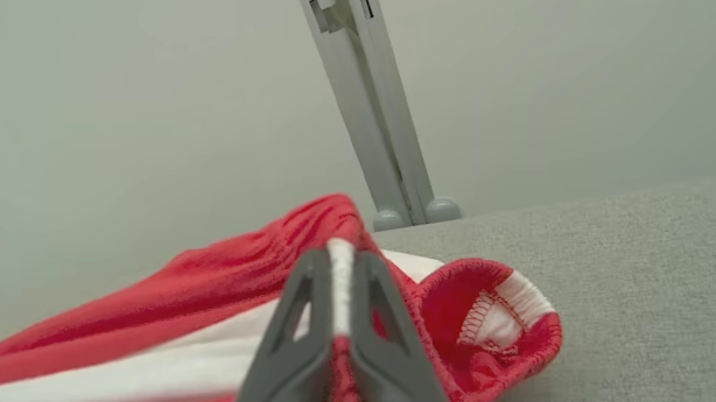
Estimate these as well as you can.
Input: Depth to pixel [591, 115], please. Measure in mm.
Output: approximately 629 mm
Input: What's the camera depth reading for pixel [456, 178]? Measure in mm.
Output: approximately 693 mm
Input: Which object, pixel [682, 213] or pixel [512, 30], has more distance to the camera?
Output: pixel [512, 30]
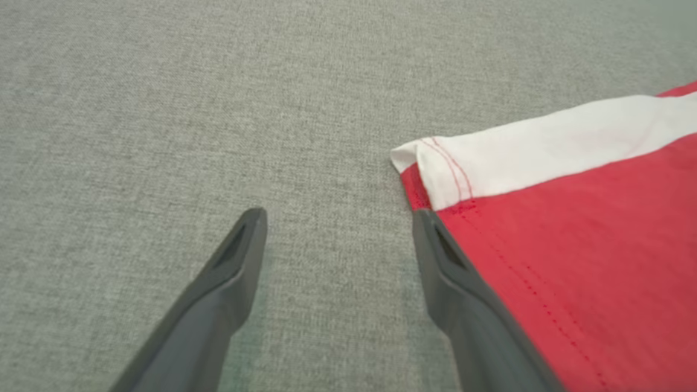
Input: Depth to pixel [280, 378], please. Measure in mm.
Output: approximately 98 mm
Input: What's the camera depth reading for pixel [65, 200]? Measure in mm.
Output: approximately 114 mm
Input: Which object, pixel [111, 278] or pixel [121, 115], has more distance to the camera?
Output: pixel [121, 115]
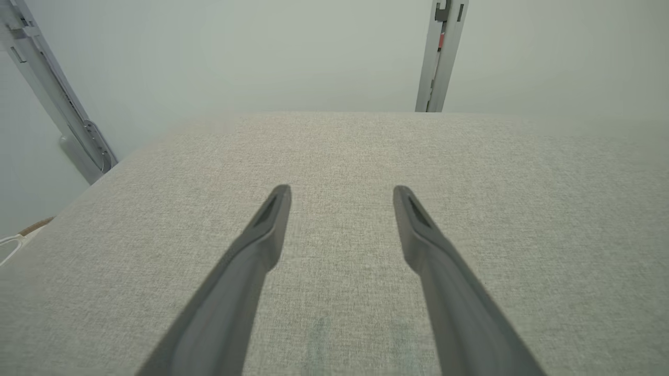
Input: Depth to pixel [131, 109], please. Measure in mm.
Output: approximately 724 mm
Input: What's the camera depth reading for pixel [242, 81]? Measure in mm.
Output: approximately 668 mm
Input: Which object, pixel [252, 190] or pixel [517, 139], has more distance to the camera?
Output: pixel [517, 139]
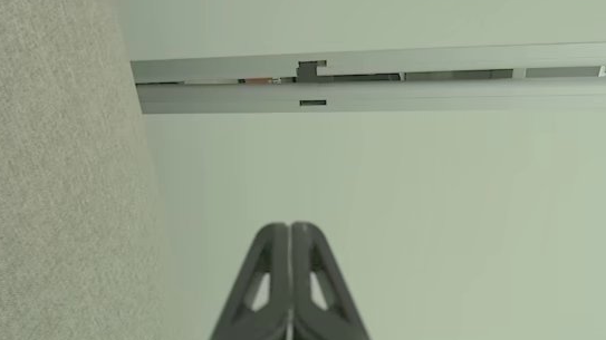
Input: Depth to pixel [526, 41], please. Measure in mm.
Output: approximately 673 mm
Input: What's the camera depth reading for pixel [291, 34]? Measure in mm.
Output: approximately 674 mm
Input: Which object, pixel [336, 49] or pixel [458, 323], has more distance to the camera?
Output: pixel [458, 323]
